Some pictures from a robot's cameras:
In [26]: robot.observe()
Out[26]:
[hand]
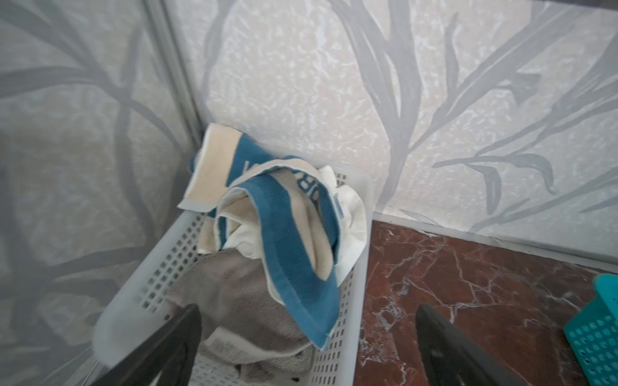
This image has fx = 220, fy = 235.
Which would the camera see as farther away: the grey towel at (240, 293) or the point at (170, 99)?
point at (170, 99)
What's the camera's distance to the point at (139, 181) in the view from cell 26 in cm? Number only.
34.2
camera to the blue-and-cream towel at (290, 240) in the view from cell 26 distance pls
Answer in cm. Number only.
27.2
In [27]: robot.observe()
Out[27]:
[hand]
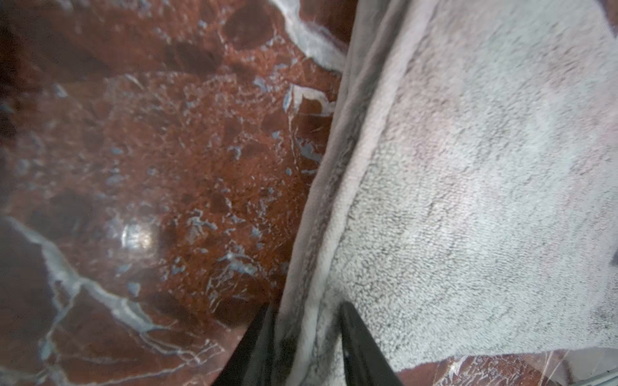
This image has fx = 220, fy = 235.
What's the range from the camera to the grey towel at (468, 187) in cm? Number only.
9.7
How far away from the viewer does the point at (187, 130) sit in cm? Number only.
7.5
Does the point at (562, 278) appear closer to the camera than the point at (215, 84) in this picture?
no
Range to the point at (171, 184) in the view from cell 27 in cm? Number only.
7.7
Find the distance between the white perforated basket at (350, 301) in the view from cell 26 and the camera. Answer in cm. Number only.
25.6
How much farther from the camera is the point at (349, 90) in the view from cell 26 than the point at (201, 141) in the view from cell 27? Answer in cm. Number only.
26.0
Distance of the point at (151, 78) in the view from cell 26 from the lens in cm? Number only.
32.5
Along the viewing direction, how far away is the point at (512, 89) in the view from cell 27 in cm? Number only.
9.2
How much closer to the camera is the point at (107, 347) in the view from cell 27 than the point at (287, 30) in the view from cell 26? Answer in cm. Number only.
21.9
